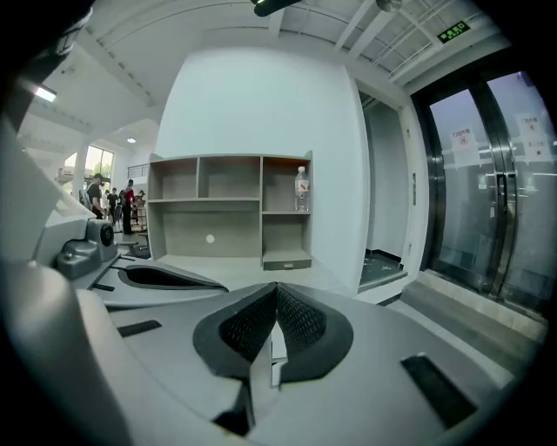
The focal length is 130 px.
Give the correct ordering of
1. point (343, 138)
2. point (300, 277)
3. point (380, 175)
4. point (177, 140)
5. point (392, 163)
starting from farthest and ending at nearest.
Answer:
1. point (380, 175)
2. point (392, 163)
3. point (343, 138)
4. point (177, 140)
5. point (300, 277)

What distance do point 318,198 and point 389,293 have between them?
130.8cm

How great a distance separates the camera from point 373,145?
1660mm

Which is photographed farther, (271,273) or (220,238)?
(220,238)

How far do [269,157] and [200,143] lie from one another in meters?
0.45

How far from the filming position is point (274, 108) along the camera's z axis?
695 mm

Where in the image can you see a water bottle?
(302, 188)

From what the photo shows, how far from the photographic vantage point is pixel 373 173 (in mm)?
1751

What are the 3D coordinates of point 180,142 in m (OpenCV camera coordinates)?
(-0.611, -0.483, 0.631)

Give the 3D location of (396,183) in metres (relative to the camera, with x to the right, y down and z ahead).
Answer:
(1.609, -0.504, 1.412)

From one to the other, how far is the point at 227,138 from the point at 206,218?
48.3 cm

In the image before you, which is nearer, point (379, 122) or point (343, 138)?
point (343, 138)

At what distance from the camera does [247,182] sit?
71.0 centimetres

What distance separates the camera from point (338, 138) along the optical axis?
0.78 metres

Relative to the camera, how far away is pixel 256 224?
2.428ft

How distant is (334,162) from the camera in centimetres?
79.2

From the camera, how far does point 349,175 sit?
2.682 feet

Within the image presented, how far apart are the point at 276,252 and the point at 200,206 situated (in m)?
0.51
